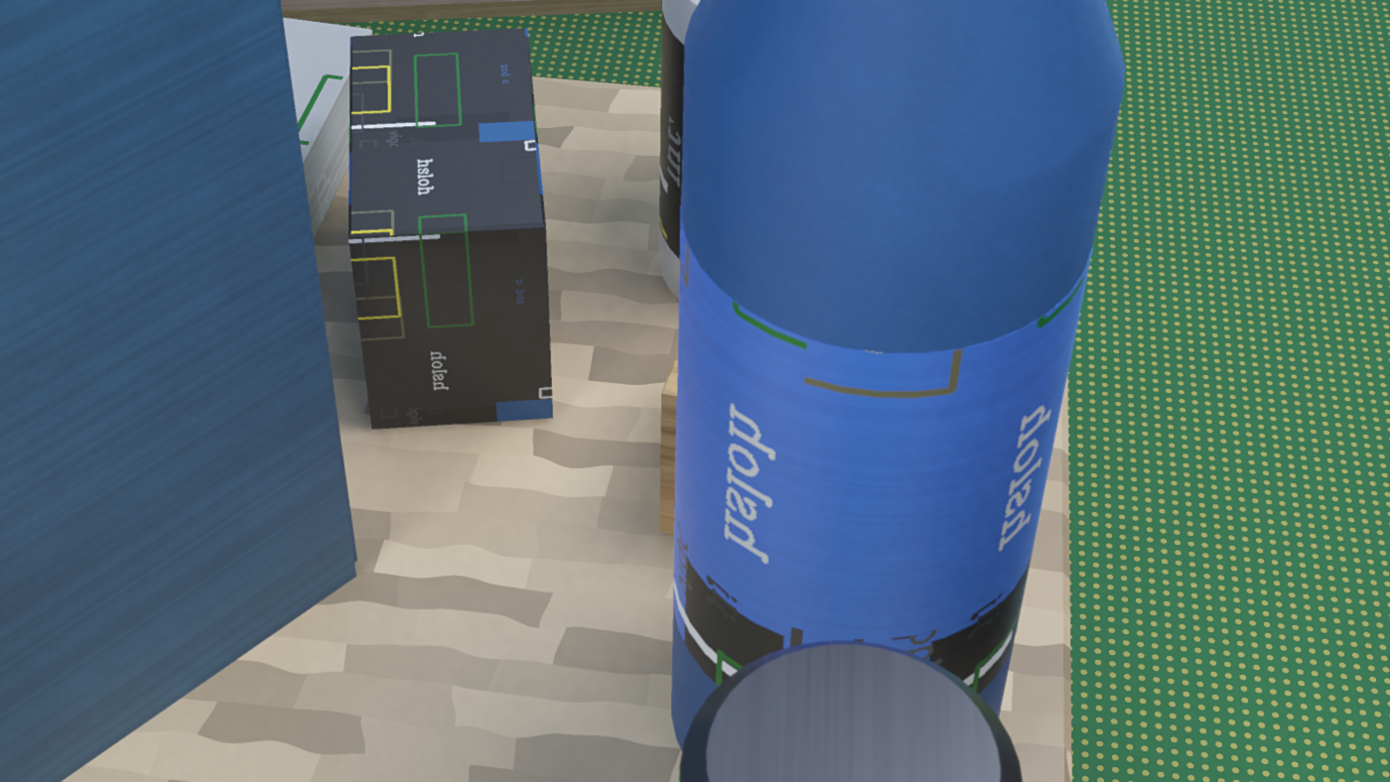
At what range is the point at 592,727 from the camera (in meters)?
0.496

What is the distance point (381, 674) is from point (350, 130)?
0.456 ft

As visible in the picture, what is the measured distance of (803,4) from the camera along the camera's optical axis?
1.117 feet

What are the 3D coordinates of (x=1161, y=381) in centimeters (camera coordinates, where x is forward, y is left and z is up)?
(151.0, -32.8, 0.7)

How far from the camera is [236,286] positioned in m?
0.441

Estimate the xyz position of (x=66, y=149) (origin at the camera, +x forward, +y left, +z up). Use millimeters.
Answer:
(389, 114, 44)

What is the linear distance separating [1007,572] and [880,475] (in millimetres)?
53

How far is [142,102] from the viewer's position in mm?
397

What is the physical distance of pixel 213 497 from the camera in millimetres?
471

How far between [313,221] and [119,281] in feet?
0.651

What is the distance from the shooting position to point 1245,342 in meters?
1.540

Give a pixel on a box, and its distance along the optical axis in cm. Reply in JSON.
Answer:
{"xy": [448, 228], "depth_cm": 51.8}

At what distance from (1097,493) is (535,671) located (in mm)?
974

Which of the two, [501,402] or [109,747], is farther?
[501,402]

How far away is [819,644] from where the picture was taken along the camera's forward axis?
1.136ft

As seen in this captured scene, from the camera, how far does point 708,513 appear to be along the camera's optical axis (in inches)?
16.66

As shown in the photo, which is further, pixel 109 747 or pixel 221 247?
pixel 109 747
